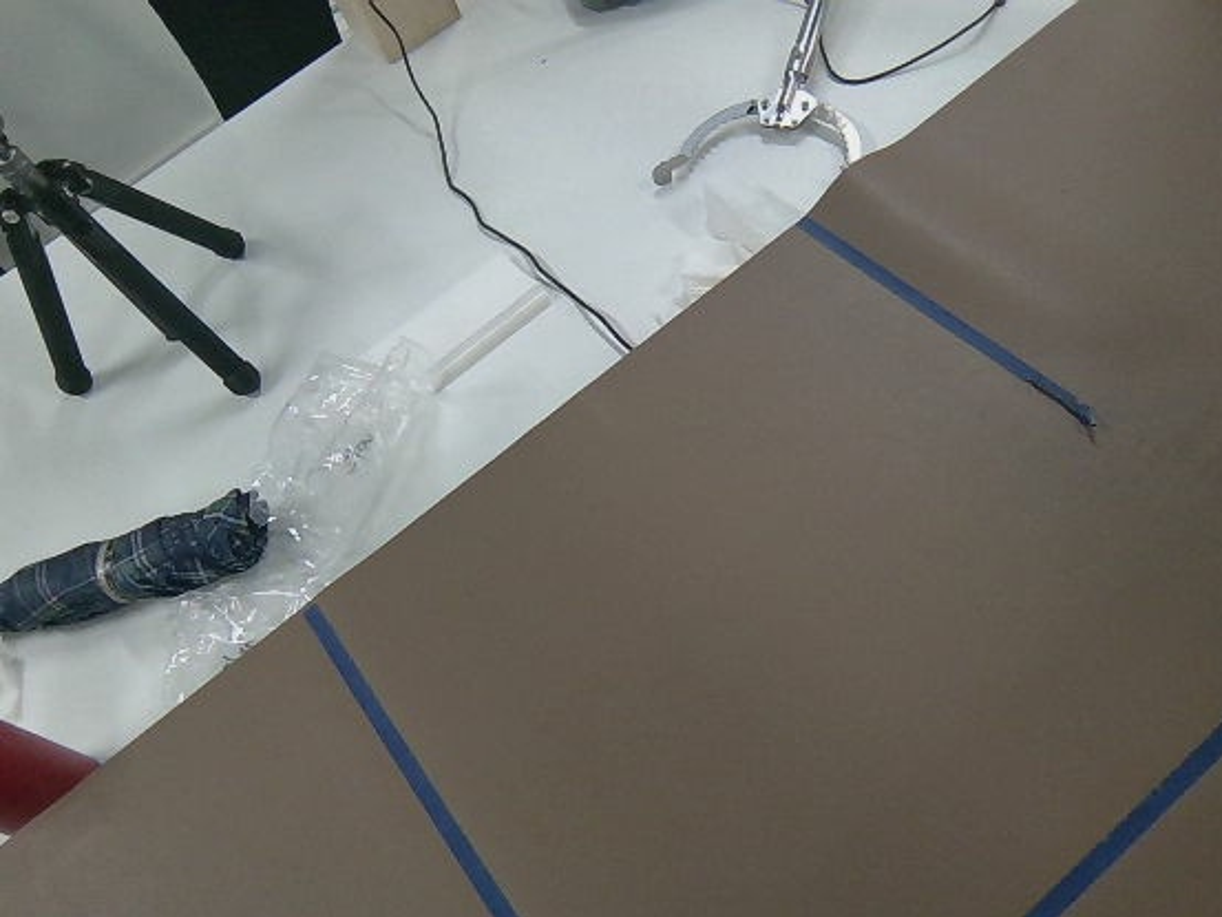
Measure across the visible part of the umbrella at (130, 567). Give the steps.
Physical span ≈ 4.7 cm
Edges: (120, 538), (141, 596)
Apparent span = √((141 - 120)² + (596 - 538)²) = 62 px
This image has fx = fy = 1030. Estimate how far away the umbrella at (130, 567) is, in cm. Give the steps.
Distance from the camera = focal length × physical span / apparent span = 1030 × 4.7 / 62 = 78.1 cm
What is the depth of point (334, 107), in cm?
105.0
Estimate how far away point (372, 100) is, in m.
1.042
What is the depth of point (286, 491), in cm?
76.3
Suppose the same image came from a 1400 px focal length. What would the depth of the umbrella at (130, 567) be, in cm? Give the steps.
Distance from the camera = focal length × physical span / apparent span = 1400 × 4.7 / 62 = 106.1 cm
